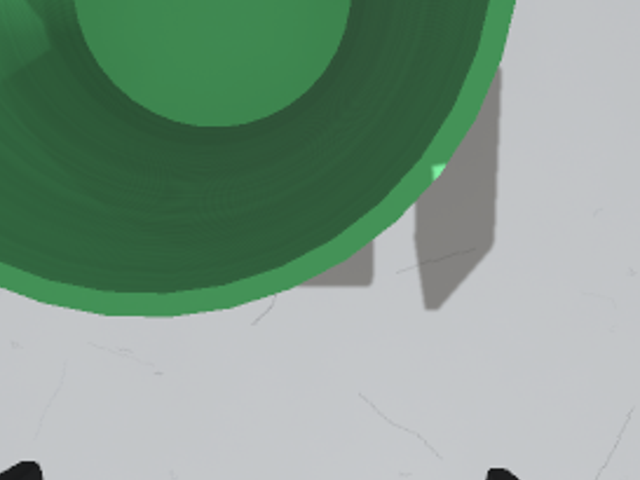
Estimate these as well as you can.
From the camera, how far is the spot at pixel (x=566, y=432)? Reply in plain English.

Somewhere near 210 mm.

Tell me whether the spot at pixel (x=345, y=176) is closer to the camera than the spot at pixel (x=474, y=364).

Yes.

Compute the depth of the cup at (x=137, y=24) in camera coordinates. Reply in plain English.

The depth is 188 mm.

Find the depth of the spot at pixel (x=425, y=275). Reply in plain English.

Approximately 203 mm.

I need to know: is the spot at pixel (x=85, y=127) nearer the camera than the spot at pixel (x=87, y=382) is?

Yes.

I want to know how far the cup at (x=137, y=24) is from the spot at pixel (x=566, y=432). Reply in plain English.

They're about 128 mm apart.

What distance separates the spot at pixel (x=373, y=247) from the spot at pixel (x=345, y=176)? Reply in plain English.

Estimated: 74 mm.

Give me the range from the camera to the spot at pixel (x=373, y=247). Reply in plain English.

Estimated at 202 mm.

